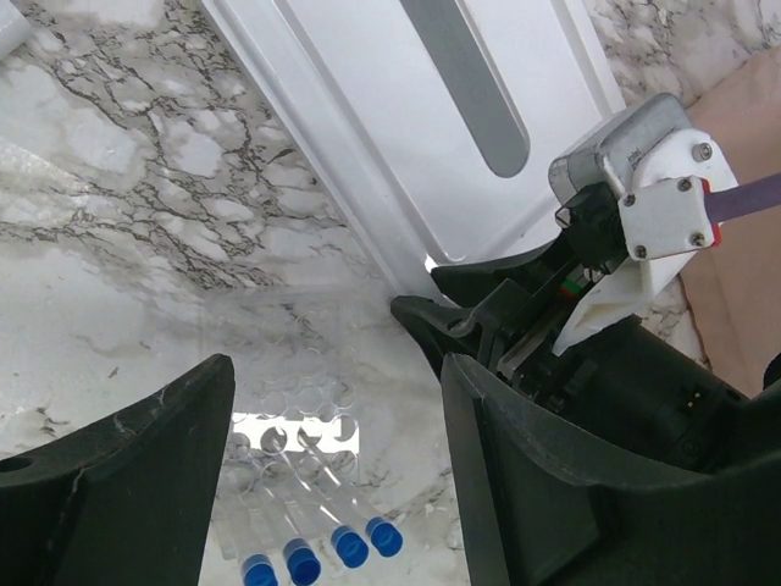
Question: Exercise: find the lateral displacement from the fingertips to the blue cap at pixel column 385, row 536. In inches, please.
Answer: 0.6 in to the right to line up with the blue cap at pixel column 385, row 536.

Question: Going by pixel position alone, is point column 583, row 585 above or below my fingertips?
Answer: Point column 583, row 585 appears below the fingertips in the picture.

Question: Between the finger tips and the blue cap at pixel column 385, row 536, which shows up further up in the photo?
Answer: In the photo, the finger tips appear further up.

